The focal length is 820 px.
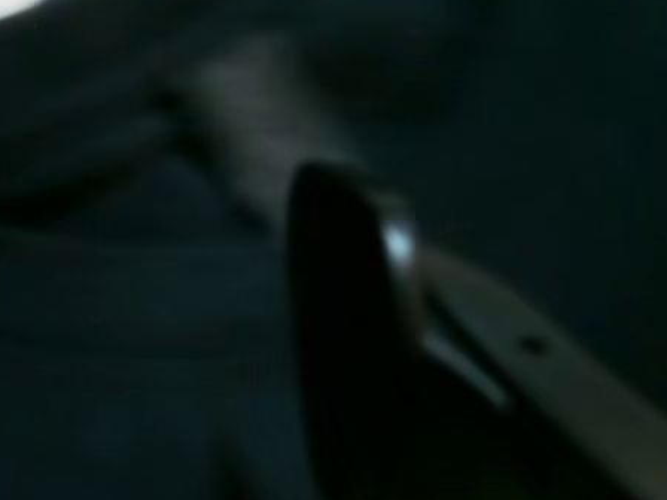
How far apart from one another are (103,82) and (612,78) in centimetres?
12.6

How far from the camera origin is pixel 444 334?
0.279 feet

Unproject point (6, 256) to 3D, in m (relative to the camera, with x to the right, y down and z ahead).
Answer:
(-0.075, 0.001, 0.177)

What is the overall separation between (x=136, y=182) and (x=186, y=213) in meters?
0.014

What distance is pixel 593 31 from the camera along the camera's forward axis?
229 mm

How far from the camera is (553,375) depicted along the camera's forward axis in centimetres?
7.8

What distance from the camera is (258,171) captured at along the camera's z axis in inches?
7.63

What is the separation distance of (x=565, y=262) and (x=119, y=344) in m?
0.106

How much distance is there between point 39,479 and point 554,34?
167mm

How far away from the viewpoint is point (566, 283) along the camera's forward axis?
0.209m

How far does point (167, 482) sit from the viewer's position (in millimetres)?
170

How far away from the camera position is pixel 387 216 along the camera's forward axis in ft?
0.302

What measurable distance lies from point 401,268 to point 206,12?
0.137 metres

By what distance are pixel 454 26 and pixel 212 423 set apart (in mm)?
117

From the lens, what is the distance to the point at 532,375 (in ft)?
0.254

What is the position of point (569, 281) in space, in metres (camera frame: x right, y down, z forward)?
(0.052, 0.008, 0.209)

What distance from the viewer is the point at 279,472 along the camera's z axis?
0.574ft

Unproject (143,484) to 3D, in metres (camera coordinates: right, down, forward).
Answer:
(-0.040, 0.050, 0.169)
